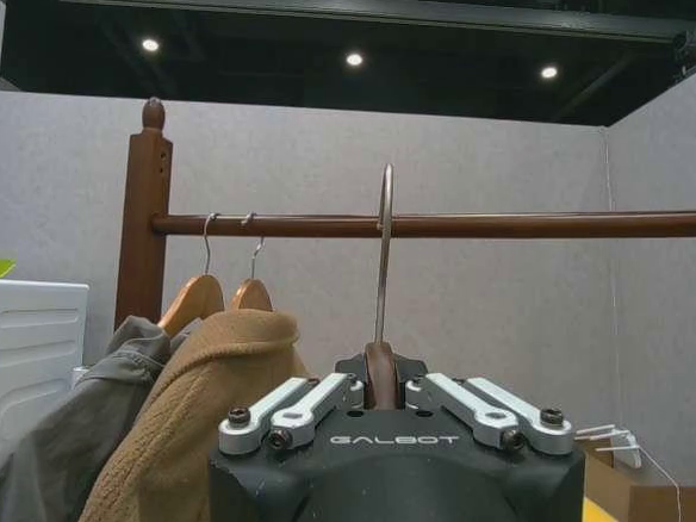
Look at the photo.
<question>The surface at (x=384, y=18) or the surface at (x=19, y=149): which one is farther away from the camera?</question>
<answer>The surface at (x=384, y=18), by depth.</answer>
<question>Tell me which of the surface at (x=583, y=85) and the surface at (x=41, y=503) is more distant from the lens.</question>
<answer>That's the surface at (x=583, y=85).</answer>
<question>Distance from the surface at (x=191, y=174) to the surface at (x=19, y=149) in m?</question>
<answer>They're about 0.75 meters apart.</answer>
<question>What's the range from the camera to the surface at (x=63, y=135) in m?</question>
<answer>Depth: 2.07 meters.</answer>
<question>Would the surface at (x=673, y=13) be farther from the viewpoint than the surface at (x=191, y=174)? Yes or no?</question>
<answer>Yes.</answer>
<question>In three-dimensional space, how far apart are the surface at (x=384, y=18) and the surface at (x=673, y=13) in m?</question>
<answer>Somewhere around 2.39 meters.</answer>
